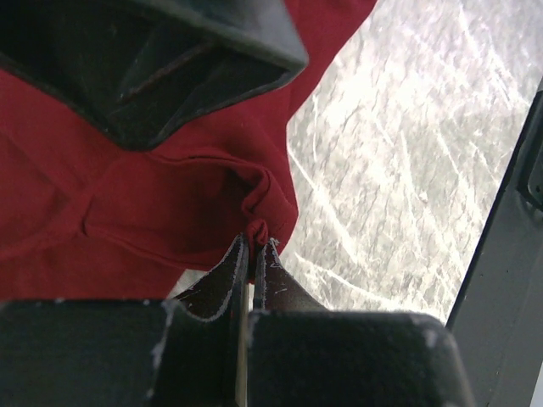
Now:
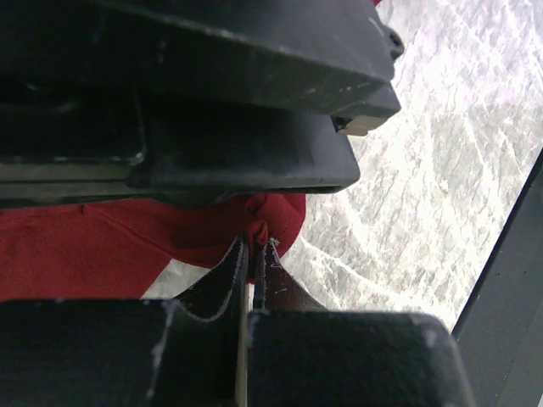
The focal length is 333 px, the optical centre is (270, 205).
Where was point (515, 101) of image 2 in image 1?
[482, 114]
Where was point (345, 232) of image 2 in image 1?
[335, 245]
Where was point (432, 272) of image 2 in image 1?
[419, 277]
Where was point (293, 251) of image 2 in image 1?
[288, 266]
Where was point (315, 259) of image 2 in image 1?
[309, 272]
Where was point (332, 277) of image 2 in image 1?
[326, 288]
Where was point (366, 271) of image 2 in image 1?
[358, 280]
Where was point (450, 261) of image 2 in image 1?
[436, 266]
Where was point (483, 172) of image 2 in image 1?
[458, 181]
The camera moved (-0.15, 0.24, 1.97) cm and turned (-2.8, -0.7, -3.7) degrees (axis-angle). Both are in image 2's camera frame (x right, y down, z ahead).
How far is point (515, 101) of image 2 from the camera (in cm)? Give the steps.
Same point in image 1: (482, 114)
Lens distortion: small
Without the rotation = (482, 114) rotated by (2.8, 0.7, 3.7) degrees = (497, 110)
Shift in x = 497 - 515 = -18 px
Pixels from centre = 497 - 270 = 227 px
Depth = (focal length * move right - pixels from centre * move ahead) / shift = (333 * (-0.15) - 227 * 1.97) / (-18) = (-49.95 - 447.19) / (-18) = -497.14 / (-18) = 27.6 cm
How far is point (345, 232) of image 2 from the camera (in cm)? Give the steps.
Same point in image 1: (335, 245)
Lens distortion: small
Without the rotation = (335, 245) rotated by (2.8, 0.7, 3.7) degrees = (337, 233)
Shift in x = 337 - 345 = -8 px, too small to triangulate
Depth by eye: about 21.1 cm
